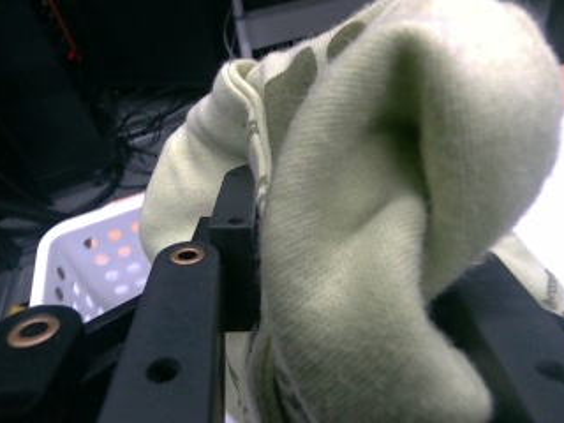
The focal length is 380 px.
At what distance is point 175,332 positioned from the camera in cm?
6.0

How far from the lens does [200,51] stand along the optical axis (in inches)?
61.45

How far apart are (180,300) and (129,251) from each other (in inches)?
7.70

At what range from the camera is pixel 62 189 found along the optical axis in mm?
1428

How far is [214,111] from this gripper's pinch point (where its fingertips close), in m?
0.047

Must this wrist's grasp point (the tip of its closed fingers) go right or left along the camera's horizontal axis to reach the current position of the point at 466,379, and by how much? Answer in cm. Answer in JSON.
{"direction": "right", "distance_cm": 1.8}

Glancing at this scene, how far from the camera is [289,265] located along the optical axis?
6.2cm

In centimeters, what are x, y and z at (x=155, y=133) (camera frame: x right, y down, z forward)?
(-55.5, -34.6, 167.2)

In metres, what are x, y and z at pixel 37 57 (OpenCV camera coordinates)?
(-0.748, -0.472, 1.150)

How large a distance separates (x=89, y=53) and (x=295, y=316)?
1.850 m

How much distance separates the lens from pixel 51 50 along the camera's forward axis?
3.767ft

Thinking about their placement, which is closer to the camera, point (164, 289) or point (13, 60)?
point (164, 289)

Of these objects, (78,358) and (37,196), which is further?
(37,196)

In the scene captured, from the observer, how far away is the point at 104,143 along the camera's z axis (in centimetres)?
139.6

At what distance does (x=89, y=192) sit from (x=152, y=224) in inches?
58.29

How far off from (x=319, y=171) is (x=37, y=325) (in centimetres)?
5.4

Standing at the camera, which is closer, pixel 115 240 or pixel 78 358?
pixel 78 358

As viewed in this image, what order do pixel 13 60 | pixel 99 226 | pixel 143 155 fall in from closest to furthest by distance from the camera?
pixel 99 226 < pixel 13 60 < pixel 143 155

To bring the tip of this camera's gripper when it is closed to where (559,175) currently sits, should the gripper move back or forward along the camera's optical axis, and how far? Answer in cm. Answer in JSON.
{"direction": "forward", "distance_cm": 21.0}

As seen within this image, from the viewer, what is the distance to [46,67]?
3.854 feet

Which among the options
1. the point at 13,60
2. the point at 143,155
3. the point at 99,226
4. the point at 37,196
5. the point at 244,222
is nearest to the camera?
the point at 244,222

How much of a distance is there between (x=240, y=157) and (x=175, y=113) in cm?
176.5

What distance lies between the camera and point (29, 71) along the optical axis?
116.3 cm

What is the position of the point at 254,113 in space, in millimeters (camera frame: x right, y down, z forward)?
(-7, -26, 101)

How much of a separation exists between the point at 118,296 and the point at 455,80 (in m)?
0.261

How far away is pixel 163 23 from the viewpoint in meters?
1.490

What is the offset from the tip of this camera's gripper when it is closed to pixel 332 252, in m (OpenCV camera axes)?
(-0.002, 0.000, -0.051)
